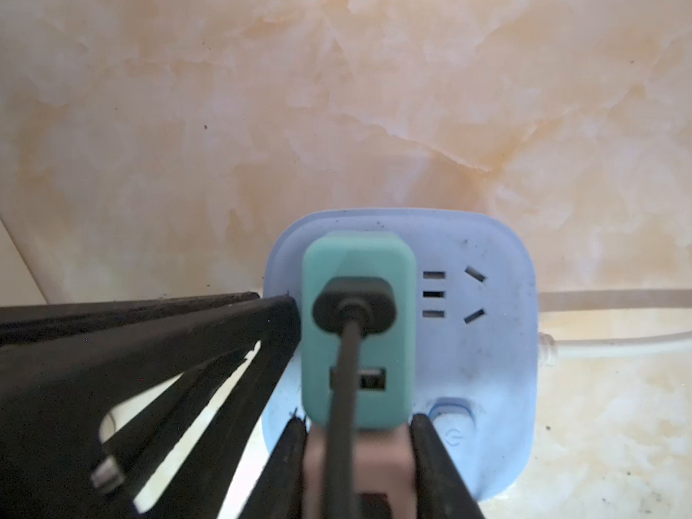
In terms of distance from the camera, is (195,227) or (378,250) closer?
(378,250)

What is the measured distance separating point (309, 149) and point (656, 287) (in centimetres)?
15.9

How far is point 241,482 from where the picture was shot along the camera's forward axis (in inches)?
6.60

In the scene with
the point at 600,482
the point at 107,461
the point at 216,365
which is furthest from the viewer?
the point at 600,482

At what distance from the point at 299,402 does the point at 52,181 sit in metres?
0.148

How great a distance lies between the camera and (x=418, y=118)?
0.489 ft

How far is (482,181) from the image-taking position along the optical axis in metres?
0.149

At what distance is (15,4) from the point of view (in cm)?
16.1

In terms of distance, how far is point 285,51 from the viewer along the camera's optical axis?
152 mm

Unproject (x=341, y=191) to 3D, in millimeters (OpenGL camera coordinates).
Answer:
(-2, 28, -154)

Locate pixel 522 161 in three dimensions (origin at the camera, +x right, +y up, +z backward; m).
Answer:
(0.076, 0.040, -0.146)

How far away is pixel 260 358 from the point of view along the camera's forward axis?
0.114 m

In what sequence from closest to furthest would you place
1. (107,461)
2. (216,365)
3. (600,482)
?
(107,461), (216,365), (600,482)

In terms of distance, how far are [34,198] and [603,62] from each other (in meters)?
0.260

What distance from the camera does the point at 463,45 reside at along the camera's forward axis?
0.477 feet

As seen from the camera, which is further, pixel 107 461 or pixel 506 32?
pixel 506 32

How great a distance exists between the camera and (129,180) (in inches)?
6.40

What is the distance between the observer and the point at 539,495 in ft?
0.511

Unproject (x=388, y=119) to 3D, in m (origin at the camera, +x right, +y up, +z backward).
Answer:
(0.019, 0.057, -0.150)

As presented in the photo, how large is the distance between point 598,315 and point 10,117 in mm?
277

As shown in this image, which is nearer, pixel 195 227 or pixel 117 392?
pixel 117 392

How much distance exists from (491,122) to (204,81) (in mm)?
128

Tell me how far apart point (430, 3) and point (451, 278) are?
0.366 ft
